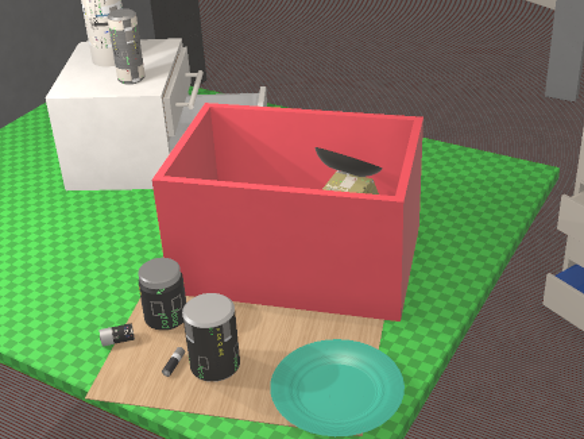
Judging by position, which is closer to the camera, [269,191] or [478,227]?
[269,191]

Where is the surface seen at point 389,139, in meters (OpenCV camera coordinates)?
(0.163, -0.134, 1.464)

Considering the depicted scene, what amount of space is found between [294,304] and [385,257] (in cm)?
18.1

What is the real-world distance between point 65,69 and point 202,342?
29.82 inches

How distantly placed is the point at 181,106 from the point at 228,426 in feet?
2.316

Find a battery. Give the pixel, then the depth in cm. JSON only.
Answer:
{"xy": [116, 334], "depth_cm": 132.8}

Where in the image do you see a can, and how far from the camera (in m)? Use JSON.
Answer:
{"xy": [126, 46], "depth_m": 1.599}

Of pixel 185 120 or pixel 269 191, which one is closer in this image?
pixel 269 191

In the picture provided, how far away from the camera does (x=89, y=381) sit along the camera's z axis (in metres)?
1.281

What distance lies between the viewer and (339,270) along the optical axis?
132.9cm

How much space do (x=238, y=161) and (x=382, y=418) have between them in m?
0.573

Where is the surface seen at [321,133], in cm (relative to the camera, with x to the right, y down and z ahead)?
(5.1, -14.7, 148.7)

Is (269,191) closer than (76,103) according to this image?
Yes

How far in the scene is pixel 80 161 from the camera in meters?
1.684

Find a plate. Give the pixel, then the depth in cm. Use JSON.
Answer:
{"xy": [336, 388], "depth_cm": 124.1}

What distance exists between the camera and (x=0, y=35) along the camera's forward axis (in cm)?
270.9

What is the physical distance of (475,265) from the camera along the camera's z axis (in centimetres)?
146.7

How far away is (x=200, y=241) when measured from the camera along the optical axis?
53.55 inches

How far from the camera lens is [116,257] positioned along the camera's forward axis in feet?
5.025

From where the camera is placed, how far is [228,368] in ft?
4.127
